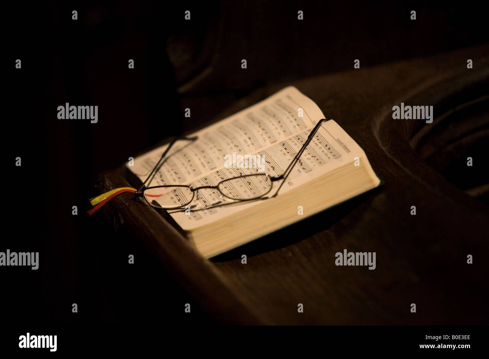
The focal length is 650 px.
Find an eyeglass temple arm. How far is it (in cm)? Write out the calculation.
Position in the image: (298, 155)
Endpoints: (272, 196), (323, 118)
Span in the image = √((323 − 272)² + (196 − 118)²) = 93 px
Real span ≈ 8.2 cm
Depth = focal length × real span / span in the image = 650 × 8.2 / 93 = 57.3 cm
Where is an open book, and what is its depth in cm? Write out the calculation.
Position in the image: (271, 157)
Endpoints: (153, 199), (359, 147)
Span in the image = √((359 − 153)² + (199 − 147)²) = 212 px
Real span ≈ 18.8 cm
Depth = focal length × real span / span in the image = 650 × 18.8 / 212 = 57.6 cm
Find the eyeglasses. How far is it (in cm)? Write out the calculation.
Position in the image: (223, 187)
Endpoints: (137, 196), (326, 120)
Span in the image = √((326 − 137)² + (196 − 120)²) = 204 px
Real span ≈ 17.9 cm
Depth = focal length × real span / span in the image = 650 × 17.9 / 204 = 57.0 cm
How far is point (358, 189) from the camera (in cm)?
56.6
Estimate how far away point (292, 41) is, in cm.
83.1
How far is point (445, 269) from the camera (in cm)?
51.0
